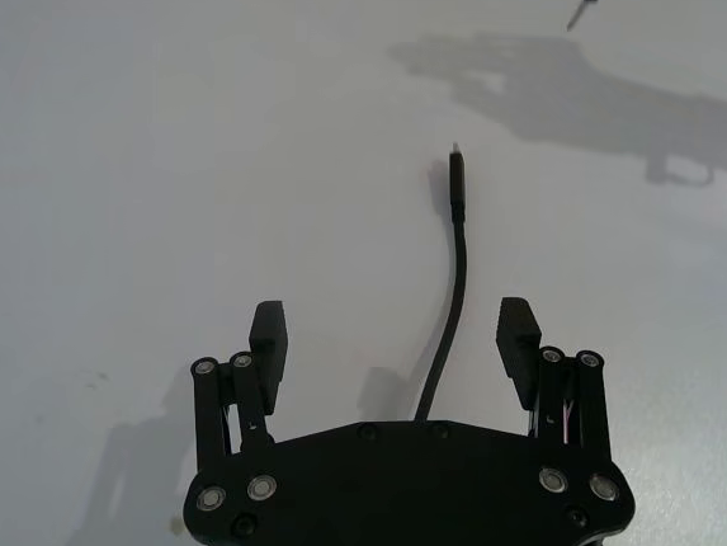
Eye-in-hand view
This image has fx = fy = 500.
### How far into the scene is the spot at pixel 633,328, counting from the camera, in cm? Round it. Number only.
23

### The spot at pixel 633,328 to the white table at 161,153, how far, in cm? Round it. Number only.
26

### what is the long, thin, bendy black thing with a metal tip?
cable

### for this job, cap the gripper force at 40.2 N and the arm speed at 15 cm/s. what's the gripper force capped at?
40.2 N

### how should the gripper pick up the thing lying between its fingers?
grip the connector housing, avoid the metal tip

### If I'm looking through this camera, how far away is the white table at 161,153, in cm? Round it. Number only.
28

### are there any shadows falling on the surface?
yes, there are

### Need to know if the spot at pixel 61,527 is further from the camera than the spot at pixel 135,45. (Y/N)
N.

